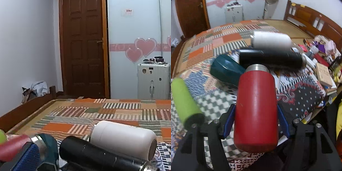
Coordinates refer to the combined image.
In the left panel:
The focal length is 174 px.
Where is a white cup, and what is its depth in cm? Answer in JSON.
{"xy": [124, 139], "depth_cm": 33.2}
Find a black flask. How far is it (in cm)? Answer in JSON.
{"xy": [110, 167], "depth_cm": 27.6}
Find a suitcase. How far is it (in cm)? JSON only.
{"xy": [154, 81], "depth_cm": 182.8}
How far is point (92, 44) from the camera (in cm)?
275.1
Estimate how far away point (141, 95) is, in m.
1.933
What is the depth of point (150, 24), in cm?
202.6
